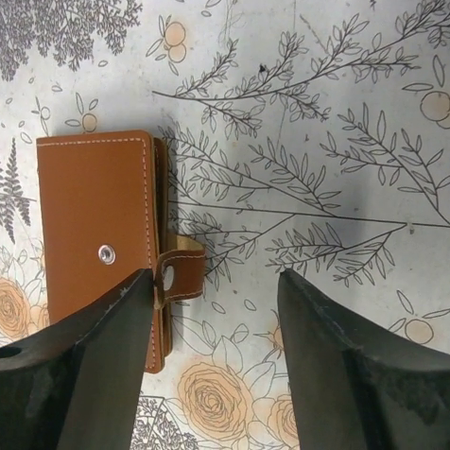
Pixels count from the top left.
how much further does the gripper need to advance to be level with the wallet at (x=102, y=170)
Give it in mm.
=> Along the gripper's pointing direction, the wallet at (x=102, y=170) lies ahead of the fingertips by 49mm.
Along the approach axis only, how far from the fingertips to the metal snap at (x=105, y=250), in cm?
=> The forward distance from the fingertips along the gripper's pointing direction to the metal snap at (x=105, y=250) is 2.8cm.
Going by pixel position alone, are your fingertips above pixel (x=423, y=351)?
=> Yep.
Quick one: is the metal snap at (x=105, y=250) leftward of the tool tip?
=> yep
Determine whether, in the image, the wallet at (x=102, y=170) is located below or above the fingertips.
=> The wallet at (x=102, y=170) appears above the fingertips in the image.
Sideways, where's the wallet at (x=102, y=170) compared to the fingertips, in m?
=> The left/right gap between the gripper fingers and the wallet at (x=102, y=170) measures 0.048m left.
